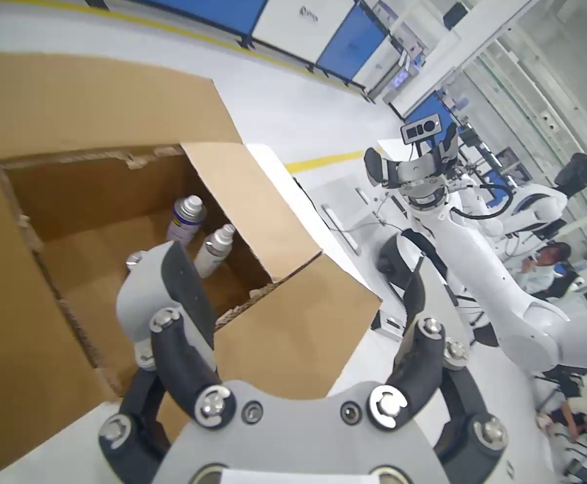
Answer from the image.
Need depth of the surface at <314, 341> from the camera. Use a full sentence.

The depth of the surface at <314, 341> is 0.263 m.

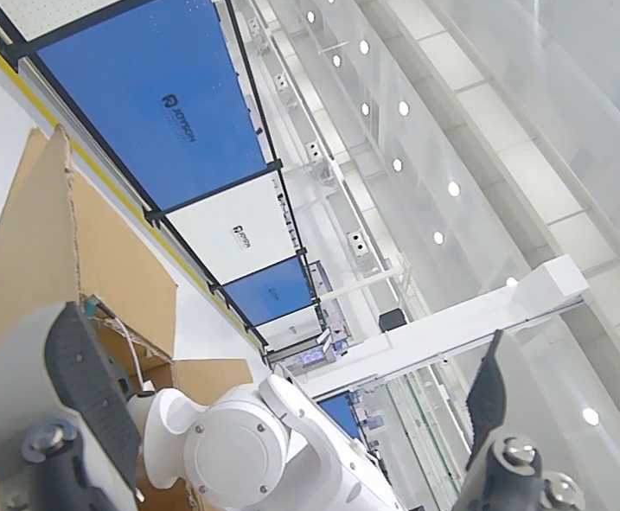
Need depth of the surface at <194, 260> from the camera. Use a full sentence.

The depth of the surface at <194, 260> is 4.097 m.

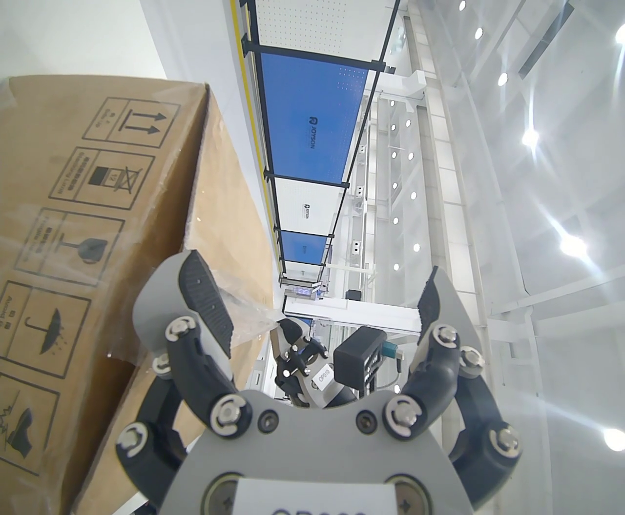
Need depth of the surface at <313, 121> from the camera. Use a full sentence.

The depth of the surface at <313, 121> is 2.441 m.

